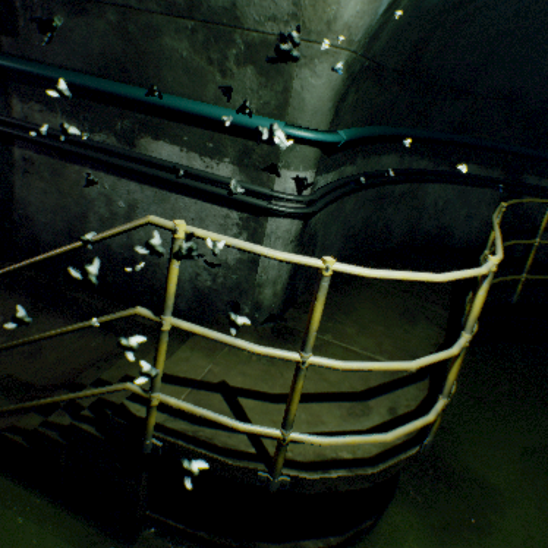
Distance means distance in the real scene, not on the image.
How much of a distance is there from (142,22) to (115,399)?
105 inches

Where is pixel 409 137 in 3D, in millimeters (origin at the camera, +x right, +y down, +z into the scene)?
(1590, -1634, 5324)

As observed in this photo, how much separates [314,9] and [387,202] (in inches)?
136

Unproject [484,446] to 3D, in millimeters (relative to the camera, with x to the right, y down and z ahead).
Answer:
(2020, 1602, 4803)

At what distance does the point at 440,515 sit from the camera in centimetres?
397

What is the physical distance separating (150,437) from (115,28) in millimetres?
2895

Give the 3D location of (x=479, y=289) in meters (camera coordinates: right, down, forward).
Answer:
(1.20, 0.07, 2.78)

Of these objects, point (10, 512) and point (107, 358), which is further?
point (107, 358)

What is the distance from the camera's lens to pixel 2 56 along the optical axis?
147 inches

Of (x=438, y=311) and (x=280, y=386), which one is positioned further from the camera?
(x=438, y=311)

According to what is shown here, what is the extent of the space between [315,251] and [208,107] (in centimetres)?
184

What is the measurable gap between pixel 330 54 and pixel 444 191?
4184mm

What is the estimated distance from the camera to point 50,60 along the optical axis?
12.2 feet

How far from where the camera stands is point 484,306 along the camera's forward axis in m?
5.55

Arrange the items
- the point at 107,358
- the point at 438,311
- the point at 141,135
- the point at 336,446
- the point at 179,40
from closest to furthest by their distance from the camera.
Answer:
the point at 336,446 → the point at 179,40 → the point at 141,135 → the point at 107,358 → the point at 438,311

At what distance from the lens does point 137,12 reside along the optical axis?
3.24 metres

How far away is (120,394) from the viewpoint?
3202mm

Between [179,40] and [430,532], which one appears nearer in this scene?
[179,40]

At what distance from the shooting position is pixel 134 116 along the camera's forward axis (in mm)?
3644

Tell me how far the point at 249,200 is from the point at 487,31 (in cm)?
374

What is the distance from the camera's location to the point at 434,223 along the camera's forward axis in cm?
682

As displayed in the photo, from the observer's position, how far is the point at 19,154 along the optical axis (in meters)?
4.18

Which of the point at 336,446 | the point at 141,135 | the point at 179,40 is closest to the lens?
the point at 336,446
